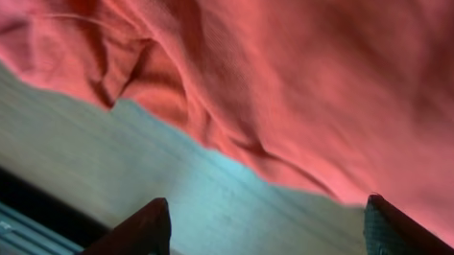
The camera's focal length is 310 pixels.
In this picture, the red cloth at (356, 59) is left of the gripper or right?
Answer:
right
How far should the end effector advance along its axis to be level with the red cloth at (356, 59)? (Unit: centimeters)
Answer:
5.8
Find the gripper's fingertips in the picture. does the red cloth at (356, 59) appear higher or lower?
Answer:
higher
